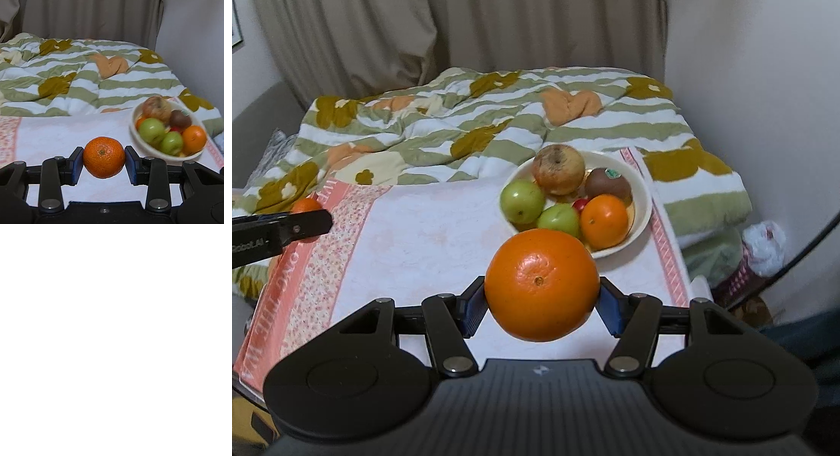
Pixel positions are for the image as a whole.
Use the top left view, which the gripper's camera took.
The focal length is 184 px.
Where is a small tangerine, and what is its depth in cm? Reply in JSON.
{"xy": [104, 157], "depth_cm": 13.1}
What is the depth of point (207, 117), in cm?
66.3
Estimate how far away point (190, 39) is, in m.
1.057
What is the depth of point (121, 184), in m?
0.330
